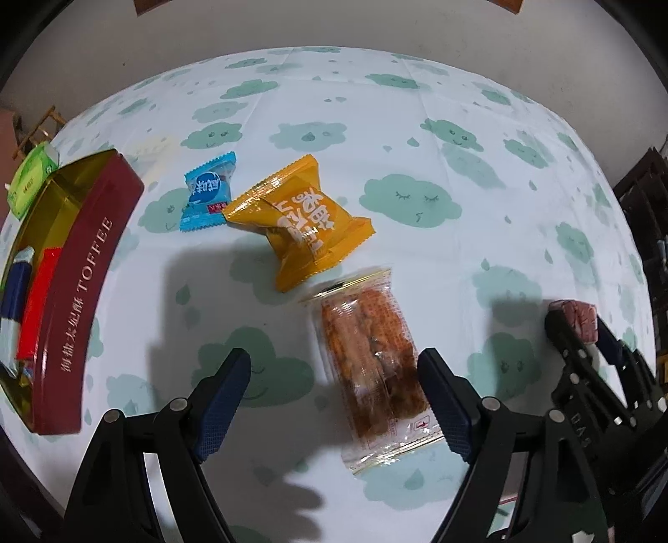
Input: What's the distance from my viewpoint to pixel column 462, row 201, in m?
Output: ~0.174 m.
Input: Please report the distance between the lens and pixel column 272, row 115. Measure in m.
Output: ~0.208 m.
Input: At what distance from the camera does pixel column 180, row 244 appear, in m?
Output: ~0.156 m.
Input: Judge whether pixel column 502, row 440 lies more than 0.03 m away from the camera.
Output: Yes.
Input: Give the depth of pixel column 509, row 372 relative to the camera. Measure in m.
Output: ~0.129 m.
Input: Say the depth of pixel column 386, row 166. Measure in m.
Output: ~0.183 m.
